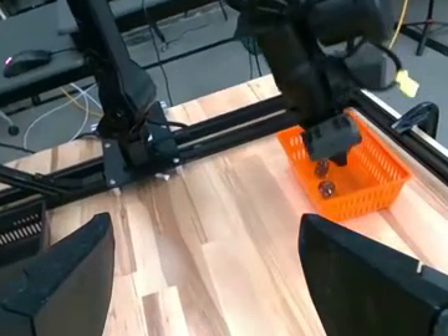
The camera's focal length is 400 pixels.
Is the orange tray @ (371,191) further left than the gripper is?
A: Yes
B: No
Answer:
B
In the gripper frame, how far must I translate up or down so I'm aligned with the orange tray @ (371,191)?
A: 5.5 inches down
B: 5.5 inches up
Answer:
A
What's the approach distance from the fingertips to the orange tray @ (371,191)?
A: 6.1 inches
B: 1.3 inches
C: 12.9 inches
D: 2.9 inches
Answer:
C
